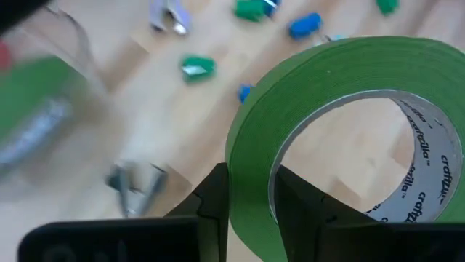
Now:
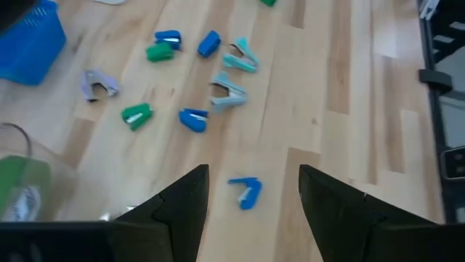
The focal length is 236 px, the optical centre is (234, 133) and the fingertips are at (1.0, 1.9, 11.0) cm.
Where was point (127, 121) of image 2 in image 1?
[183, 69]
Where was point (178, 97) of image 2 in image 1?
[247, 68]
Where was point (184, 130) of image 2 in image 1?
[239, 106]
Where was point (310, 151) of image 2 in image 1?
[352, 190]
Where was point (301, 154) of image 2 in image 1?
[343, 189]
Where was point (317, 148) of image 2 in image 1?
[362, 190]
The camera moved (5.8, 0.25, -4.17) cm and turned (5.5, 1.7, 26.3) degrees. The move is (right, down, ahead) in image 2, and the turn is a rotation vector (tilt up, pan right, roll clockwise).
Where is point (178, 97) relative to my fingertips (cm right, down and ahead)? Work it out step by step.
Same point in image 1: (247, 68)
Lens distortion: small
Corrected for the turn = (247, 68) rotated by (-5.5, -1.7, -26.3) degrees = (216, 94)
Shift in x = 216 - 178 = 38 px
Pixels from centre = 216 - 234 = -18 px
Depth = (focal length * move right - pixels from centre * move ahead) / shift = (236 * 5.8 - (-18) * (-4.17)) / 38 = (1368.8 - 75.06) / 38 = 1293.74 / 38 = 34.0 cm
Right of the camera = (x - centre x) * depth / focal length = (178 - 234) * 34.0 / 236 = -8.1 cm
Down from the camera = (y - centre y) * depth / focal length = (97 - 133) * 34.0 / 236 = -5.2 cm
Offset = (right, down, depth) - fingertips = (-8.1, -5.2, 34.0) - (1.0, 1.9, 11.0) = (-9.1, -7.1, 23.0) cm
Would the fingertips close on that exact spot? no
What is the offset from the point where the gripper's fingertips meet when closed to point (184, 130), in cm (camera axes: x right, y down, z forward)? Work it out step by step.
Same point in image 1: (239, 106)
Lens distortion: small
Corrected for the turn = (239, 106) rotated by (-5.5, -1.7, -26.3) degrees = (225, 130)
Shift in x = 225 - 184 = 41 px
Pixels from centre = 225 - 234 = -9 px
Depth = (focal length * move right - pixels from centre * move ahead) / shift = (236 * 5.8 - (-9) * (-4.17)) / 41 = (1368.8 - 37.53) / 41 = 1331.27 / 41 = 32.5 cm
Right of the camera ≈ -6.7 cm
Down from the camera ≈ -0.4 cm
Offset = (right, down, depth) - fingertips = (-6.7, -0.4, 32.5) - (1.0, 1.9, 11.0) = (-7.7, -2.3, 21.5) cm
Would the fingertips close on that exact spot? no
